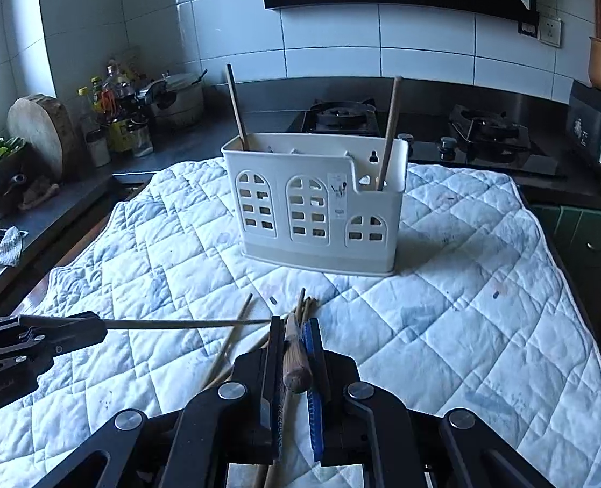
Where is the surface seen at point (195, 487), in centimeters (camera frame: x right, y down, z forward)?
(-1.8, 4.3, 4.4)

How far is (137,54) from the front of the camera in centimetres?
106.5

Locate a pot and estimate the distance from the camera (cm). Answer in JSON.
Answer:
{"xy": [177, 99], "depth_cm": 96.4}

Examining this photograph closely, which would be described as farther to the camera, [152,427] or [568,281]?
[568,281]

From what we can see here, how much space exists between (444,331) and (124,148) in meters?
0.978

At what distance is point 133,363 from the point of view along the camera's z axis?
29.1 cm

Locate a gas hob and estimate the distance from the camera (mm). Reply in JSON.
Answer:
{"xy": [479, 137], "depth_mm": 759}

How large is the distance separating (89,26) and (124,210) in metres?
0.896

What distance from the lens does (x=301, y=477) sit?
0.201 m

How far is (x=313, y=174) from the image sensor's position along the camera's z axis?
1.043 ft

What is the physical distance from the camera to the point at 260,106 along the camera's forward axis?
1118 millimetres

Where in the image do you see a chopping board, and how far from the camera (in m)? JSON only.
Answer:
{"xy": [40, 137], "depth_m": 0.696}

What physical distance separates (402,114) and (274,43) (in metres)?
0.500

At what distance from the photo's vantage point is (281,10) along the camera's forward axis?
917 millimetres

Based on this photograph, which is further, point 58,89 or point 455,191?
point 58,89

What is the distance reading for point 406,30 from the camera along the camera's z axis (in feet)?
2.891

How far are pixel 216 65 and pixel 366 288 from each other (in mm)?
1081

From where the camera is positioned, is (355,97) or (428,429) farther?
(355,97)

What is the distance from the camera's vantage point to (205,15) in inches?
37.65

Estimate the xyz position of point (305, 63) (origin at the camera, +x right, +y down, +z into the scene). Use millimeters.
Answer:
(23, -623, 1026)
